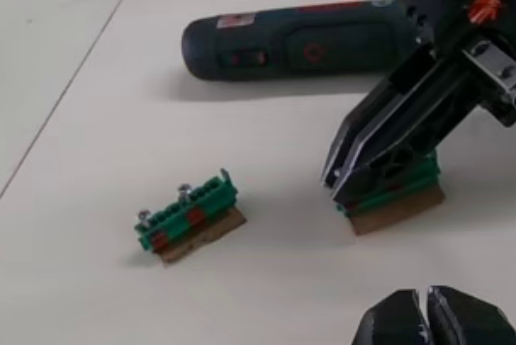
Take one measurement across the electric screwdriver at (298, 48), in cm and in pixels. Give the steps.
Actual size ≈ 3.5 cm
Endpoints: (296, 7), (301, 77)
Apparent size = √((301 − 296)² + (77 − 7)²) = 70 px
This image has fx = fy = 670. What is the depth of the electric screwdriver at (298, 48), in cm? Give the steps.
Depth = focal length × actual size ÷ apparent size = 670 × 3.5 ÷ 70 = 33.5 cm
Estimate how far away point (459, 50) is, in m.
0.25
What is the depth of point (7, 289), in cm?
30.9
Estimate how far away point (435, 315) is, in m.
0.09
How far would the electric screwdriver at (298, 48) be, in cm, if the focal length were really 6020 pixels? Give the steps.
Depth = focal length × actual size ÷ apparent size = 6020 × 3.5 ÷ 70 = 301.0 cm
